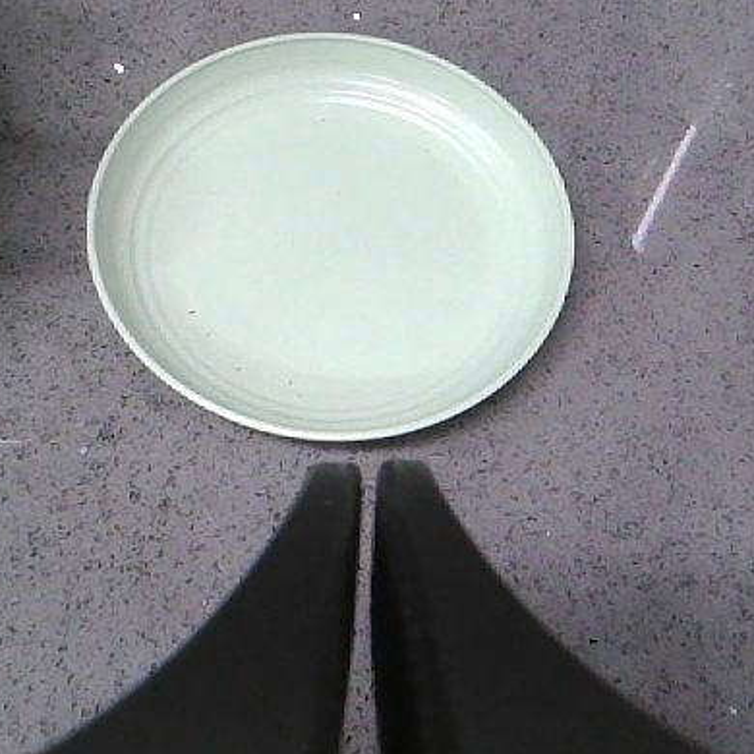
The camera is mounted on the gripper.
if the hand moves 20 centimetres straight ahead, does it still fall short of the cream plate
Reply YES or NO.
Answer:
YES
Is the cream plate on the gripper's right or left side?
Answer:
Left
